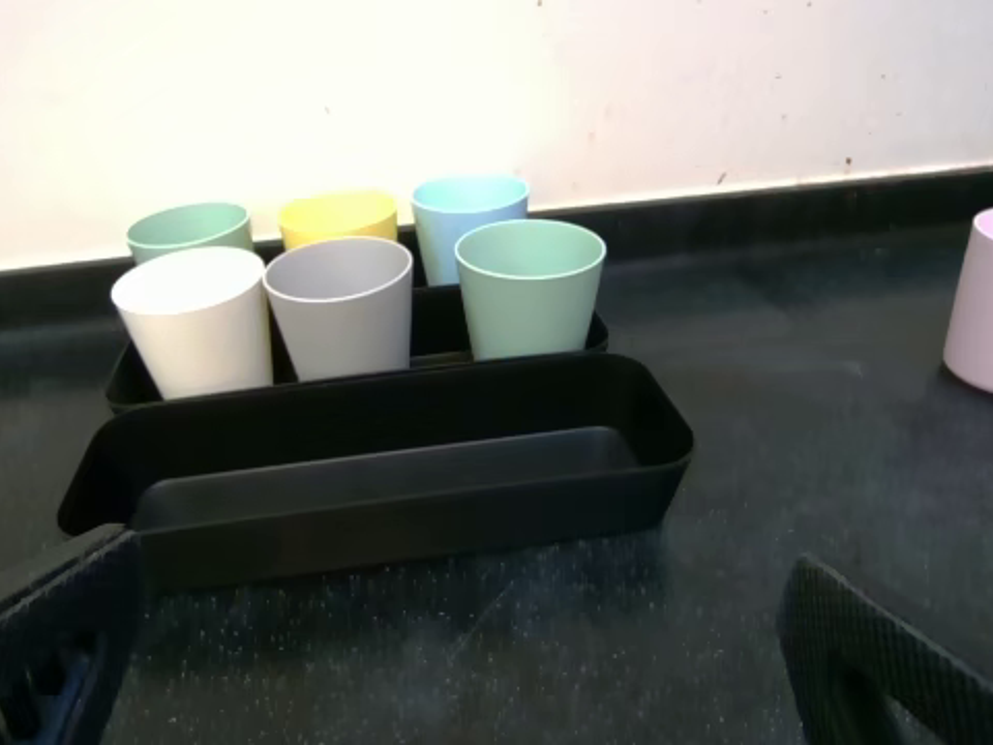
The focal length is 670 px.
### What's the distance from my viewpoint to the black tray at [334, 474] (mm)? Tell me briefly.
337 millimeters or so.

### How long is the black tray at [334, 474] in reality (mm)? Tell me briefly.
Estimated 263 millimeters.

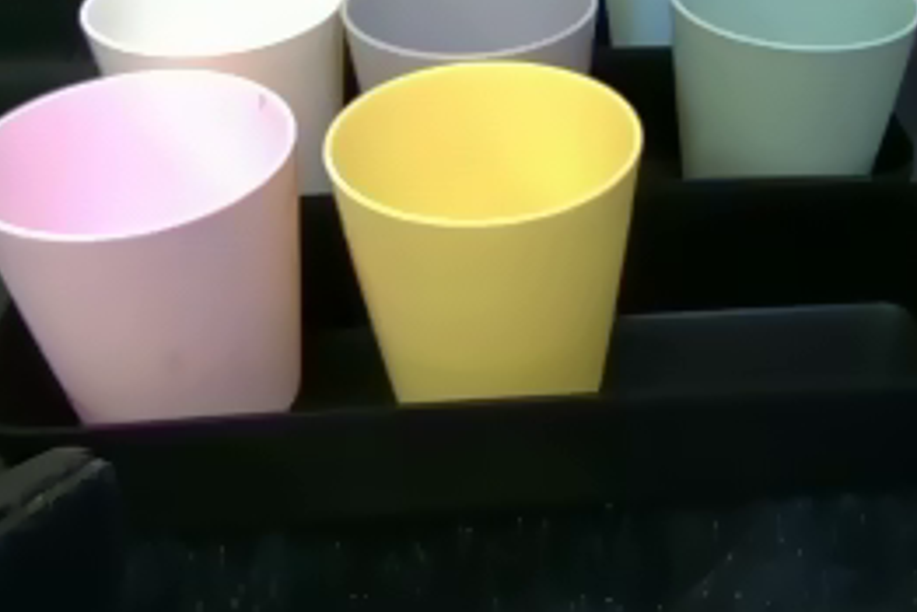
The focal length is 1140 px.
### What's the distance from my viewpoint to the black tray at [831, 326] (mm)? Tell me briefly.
347 millimeters or so.

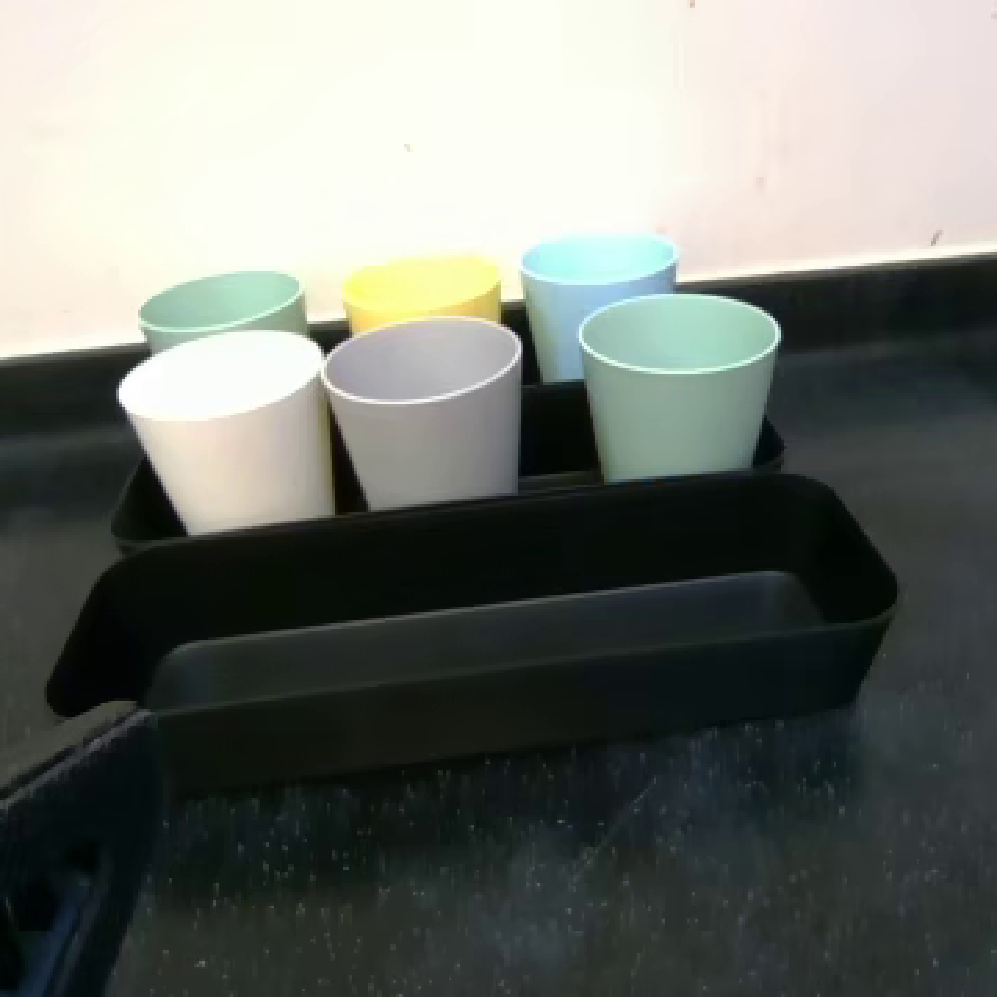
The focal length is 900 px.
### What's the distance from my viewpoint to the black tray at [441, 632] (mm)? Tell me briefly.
338 millimeters or so.

